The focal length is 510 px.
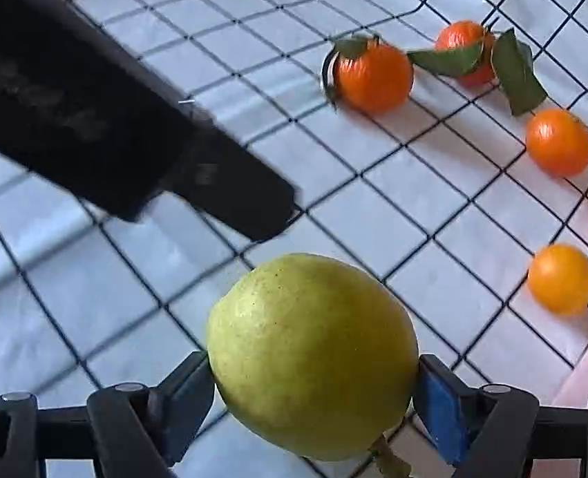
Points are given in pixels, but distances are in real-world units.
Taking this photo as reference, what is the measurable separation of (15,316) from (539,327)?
0.22 m

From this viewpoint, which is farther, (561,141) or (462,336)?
(561,141)

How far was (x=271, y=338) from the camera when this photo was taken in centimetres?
11.1

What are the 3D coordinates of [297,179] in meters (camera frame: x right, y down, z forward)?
(0.002, -0.028, 0.242)

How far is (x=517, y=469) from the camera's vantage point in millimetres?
65

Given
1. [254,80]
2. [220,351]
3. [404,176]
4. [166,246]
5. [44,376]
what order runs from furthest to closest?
[254,80], [404,176], [166,246], [44,376], [220,351]

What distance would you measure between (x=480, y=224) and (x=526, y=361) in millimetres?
75

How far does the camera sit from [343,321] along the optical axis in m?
0.11

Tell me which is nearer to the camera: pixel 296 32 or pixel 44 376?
pixel 44 376

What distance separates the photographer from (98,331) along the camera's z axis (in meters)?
0.18

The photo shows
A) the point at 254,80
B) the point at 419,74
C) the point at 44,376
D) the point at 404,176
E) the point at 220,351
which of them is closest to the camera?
the point at 220,351

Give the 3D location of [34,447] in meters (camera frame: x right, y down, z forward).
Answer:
(-0.039, 0.031, 0.066)

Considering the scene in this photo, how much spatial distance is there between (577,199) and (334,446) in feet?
0.79

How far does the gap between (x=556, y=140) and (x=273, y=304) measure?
0.744 feet

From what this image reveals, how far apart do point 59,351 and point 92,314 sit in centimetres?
1.9

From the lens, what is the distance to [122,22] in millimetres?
297

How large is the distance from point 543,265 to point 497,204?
54mm

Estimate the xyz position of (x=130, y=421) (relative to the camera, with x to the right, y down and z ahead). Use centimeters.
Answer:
(-2.7, 3.0, 7.9)

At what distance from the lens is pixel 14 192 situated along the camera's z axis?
208mm

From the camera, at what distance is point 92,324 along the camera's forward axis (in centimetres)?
18.1

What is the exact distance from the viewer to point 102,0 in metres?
0.31

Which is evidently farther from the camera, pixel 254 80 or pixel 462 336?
pixel 254 80

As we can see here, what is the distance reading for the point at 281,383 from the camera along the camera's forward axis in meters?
0.11
